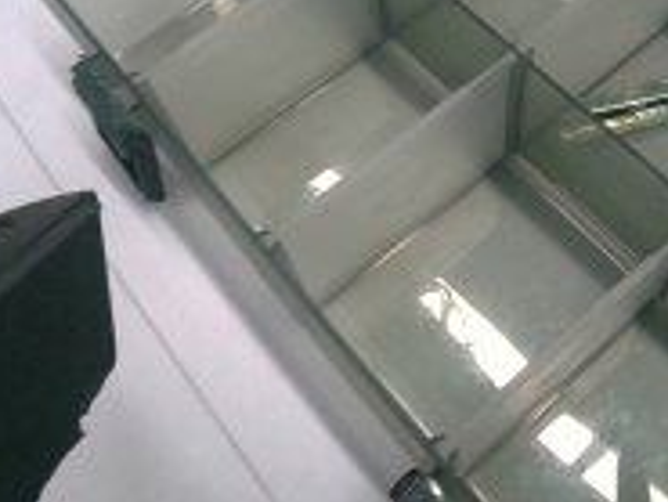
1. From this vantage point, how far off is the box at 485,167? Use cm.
The box at 485,167 sits about 18 centimetres away.
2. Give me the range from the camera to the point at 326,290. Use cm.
Roughly 18 centimetres from the viewpoint.
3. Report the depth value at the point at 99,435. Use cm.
I'd say 18 centimetres.
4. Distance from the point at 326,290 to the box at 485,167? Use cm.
Around 5 centimetres.
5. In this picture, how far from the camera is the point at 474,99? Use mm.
It's roughly 155 millimetres from the lens.
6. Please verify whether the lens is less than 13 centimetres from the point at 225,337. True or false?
False
